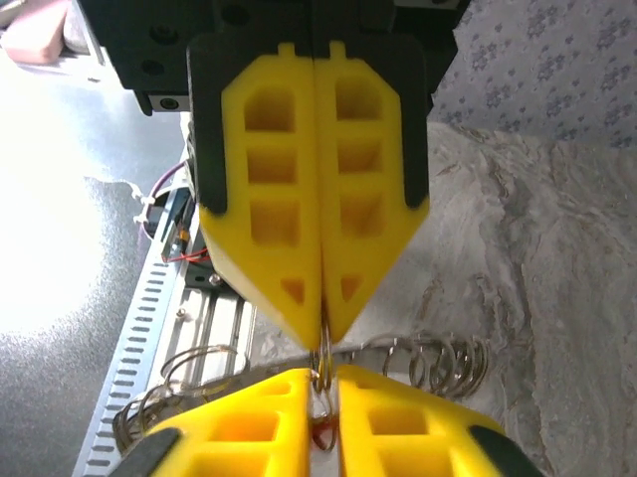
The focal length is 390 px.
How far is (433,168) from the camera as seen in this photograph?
0.59 meters

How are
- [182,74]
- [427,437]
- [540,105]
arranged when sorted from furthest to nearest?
[540,105] → [182,74] → [427,437]

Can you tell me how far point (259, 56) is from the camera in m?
0.08

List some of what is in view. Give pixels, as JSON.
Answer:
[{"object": "keyring", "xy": [438, 363]}, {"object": "key", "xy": [320, 434]}]

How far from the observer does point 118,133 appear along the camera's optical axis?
1.791 feet

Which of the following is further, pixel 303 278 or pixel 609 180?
pixel 609 180

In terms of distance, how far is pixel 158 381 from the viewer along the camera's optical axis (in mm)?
371

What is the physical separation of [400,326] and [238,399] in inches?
15.08

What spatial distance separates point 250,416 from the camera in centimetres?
7.2

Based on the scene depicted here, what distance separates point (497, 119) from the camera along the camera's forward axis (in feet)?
2.37

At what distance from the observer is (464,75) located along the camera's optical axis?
653 millimetres

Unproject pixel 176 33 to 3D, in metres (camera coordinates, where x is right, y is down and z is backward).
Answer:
(-0.036, -0.052, -0.097)

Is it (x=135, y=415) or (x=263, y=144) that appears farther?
(x=135, y=415)

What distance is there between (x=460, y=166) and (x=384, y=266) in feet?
1.88

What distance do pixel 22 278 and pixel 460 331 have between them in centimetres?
48.2

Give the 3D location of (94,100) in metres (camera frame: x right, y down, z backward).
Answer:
(-0.338, -0.207, -0.577)

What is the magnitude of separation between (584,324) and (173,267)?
0.49 metres

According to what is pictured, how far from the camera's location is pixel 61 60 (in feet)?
2.02
